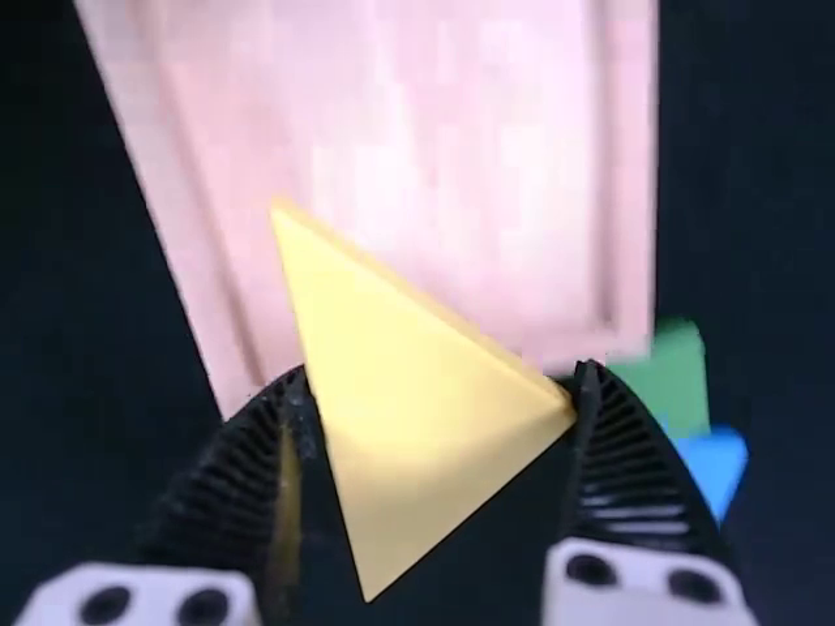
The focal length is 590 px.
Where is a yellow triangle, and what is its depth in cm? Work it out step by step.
Position in the image: (436, 416)
Edges: (317, 403), (511, 354)
Span in the image = sqrt((511 - 317)^2 + (403 - 354)^2) = 200 px
Real span: about 4.0 cm
Depth = focal length * real span / span in the image = 590 * 4.0 / 200 = 11.8 cm
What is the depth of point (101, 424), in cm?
16.6
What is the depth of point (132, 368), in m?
0.16
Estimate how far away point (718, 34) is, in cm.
15.6
